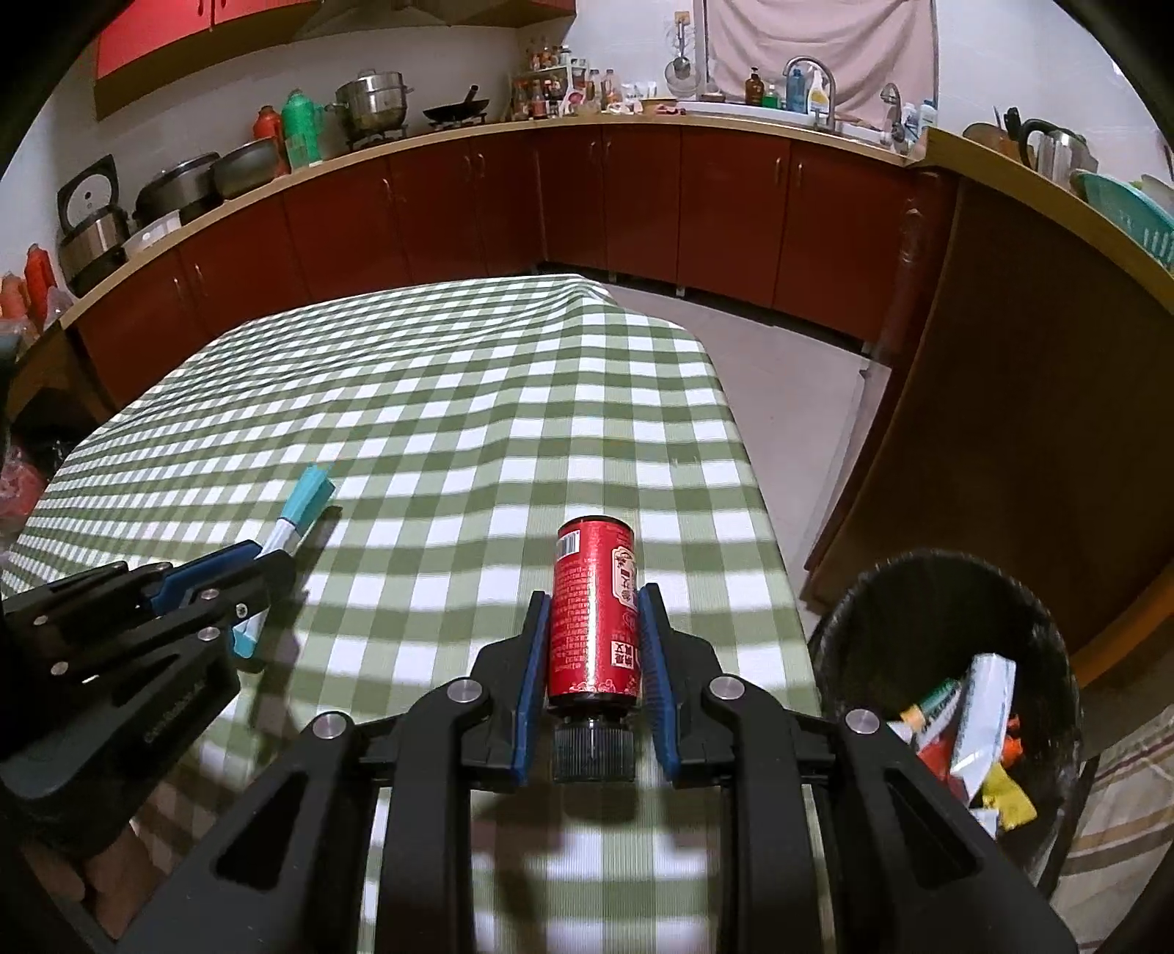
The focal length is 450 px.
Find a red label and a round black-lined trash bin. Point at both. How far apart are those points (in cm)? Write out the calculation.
Red label: pixel (593, 614), depth: about 10.4 cm
Round black-lined trash bin: pixel (910, 624), depth: about 23.5 cm
Difference in the image plane: about 21.6 cm
Depth difference = 23.5 - 10.4 = 13.1 cm
Total distance = sqrt(difference in the image plane^2 + depth difference^2) = sqrt(21.6^2 + 13.1^2) = 25.3 cm
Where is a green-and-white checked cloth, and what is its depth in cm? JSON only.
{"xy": [470, 415], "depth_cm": 22.5}
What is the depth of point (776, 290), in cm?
142.2
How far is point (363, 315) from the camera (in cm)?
39.2
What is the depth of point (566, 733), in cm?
9.3
